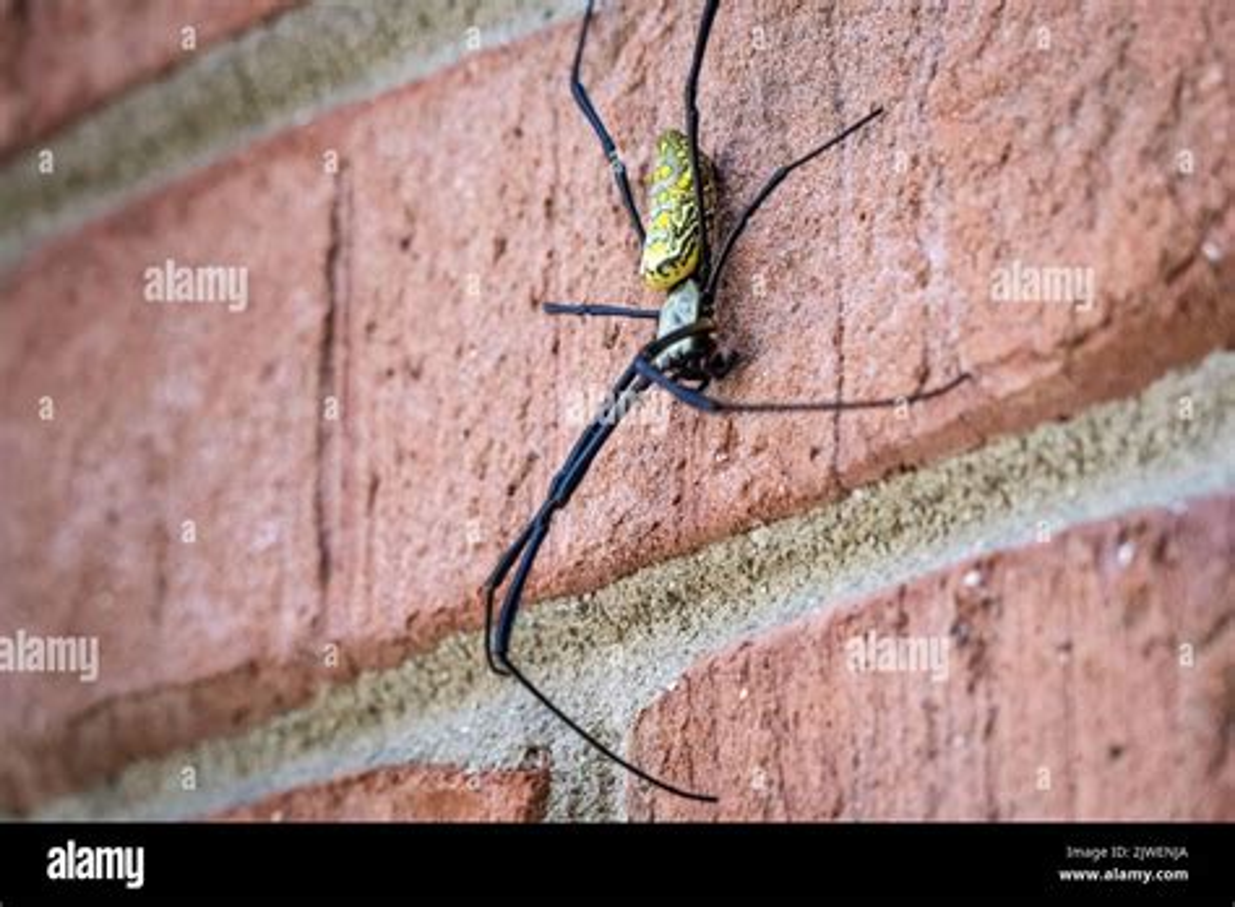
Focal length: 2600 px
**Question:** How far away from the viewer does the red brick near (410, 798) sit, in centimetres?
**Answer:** approx. 31.5 centimetres

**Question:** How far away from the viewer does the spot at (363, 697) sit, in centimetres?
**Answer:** approx. 32.5 centimetres

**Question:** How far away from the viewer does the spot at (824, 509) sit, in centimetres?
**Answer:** approx. 27.0 centimetres

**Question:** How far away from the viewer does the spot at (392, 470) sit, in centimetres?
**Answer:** approx. 32.8 centimetres

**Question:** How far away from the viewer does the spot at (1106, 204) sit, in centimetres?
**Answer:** approx. 24.7 centimetres

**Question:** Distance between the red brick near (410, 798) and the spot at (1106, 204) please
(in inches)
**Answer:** approx. 4.7 inches

